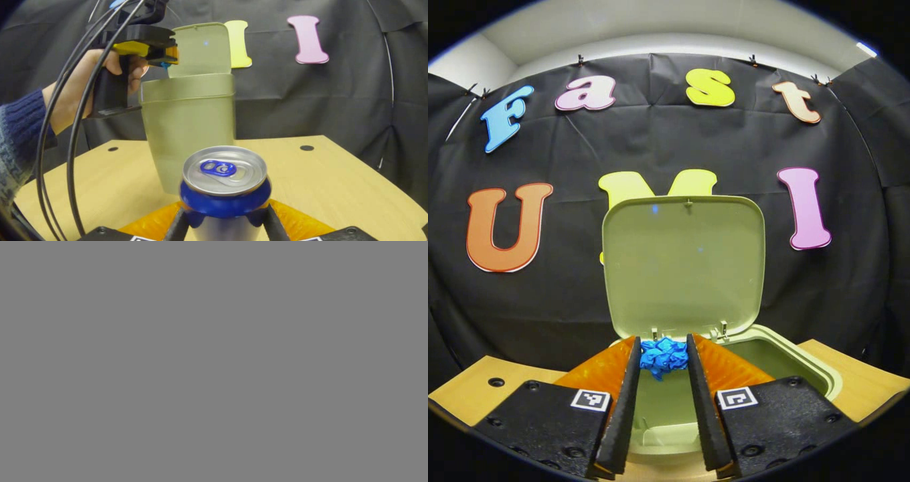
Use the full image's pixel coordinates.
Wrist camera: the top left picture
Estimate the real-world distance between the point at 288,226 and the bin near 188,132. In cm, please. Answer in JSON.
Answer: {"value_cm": 27.9}
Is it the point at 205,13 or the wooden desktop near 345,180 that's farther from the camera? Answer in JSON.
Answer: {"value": "point at 205,13"}
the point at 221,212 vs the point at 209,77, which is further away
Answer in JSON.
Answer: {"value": "point at 209,77"}
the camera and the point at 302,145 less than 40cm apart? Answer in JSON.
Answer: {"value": false}
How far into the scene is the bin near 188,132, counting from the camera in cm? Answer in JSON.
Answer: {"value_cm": 33.8}
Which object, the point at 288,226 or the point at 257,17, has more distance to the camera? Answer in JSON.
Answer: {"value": "point at 257,17"}
